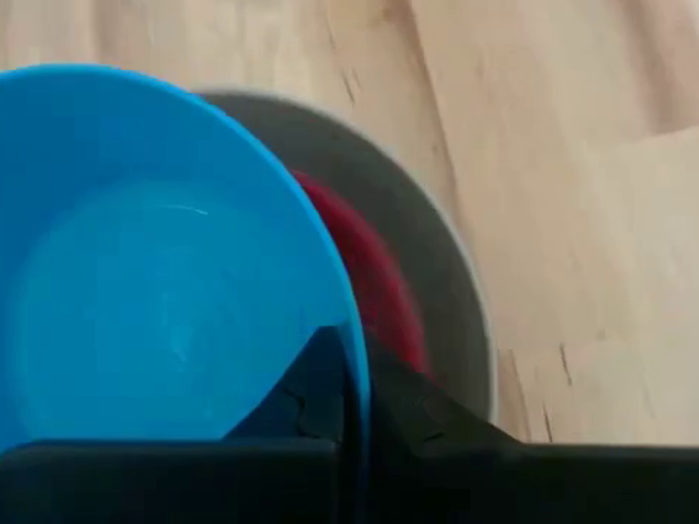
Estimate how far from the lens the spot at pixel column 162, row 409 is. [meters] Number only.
0.122
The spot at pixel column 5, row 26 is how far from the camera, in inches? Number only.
8.8
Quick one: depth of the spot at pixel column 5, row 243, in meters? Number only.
0.112
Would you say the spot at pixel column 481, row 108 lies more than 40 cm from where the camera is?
no
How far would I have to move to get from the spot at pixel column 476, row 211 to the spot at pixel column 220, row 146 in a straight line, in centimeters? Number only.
11.6
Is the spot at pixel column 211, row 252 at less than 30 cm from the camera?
yes
